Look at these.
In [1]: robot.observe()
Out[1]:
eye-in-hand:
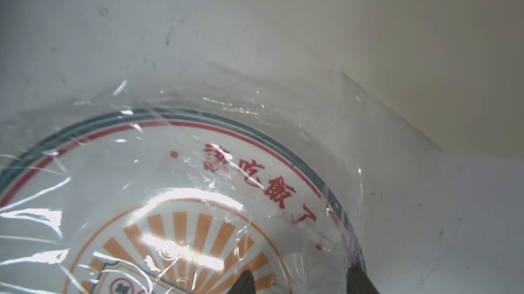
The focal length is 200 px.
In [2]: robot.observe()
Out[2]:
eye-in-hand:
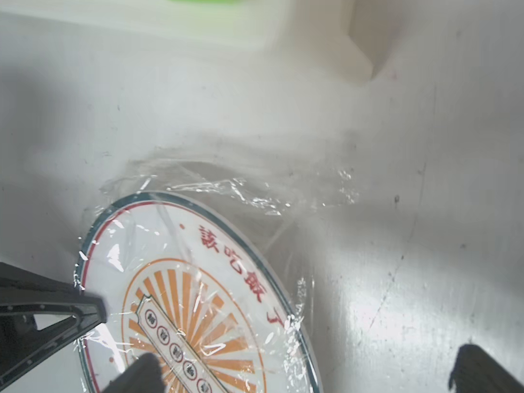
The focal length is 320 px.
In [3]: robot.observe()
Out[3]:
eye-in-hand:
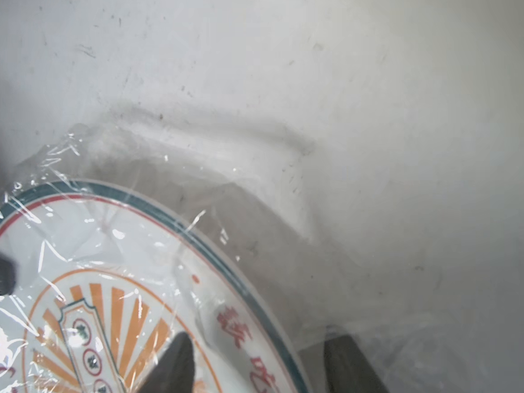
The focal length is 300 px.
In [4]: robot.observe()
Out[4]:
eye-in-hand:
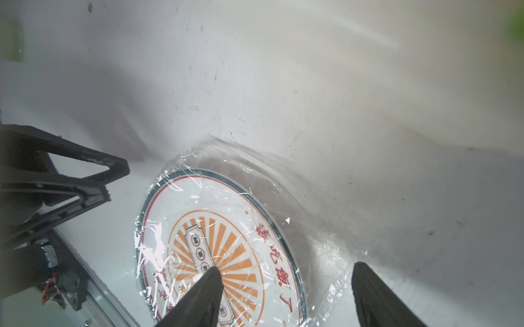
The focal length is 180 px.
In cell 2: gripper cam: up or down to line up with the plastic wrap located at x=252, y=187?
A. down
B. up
B. up
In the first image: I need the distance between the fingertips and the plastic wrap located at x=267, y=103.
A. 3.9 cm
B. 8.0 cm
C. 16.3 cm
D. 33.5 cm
B. 8.0 cm
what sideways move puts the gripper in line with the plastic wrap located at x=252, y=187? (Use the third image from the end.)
1.0 cm to the left.
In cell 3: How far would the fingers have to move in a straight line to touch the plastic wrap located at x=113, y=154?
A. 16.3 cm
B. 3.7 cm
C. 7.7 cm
C. 7.7 cm
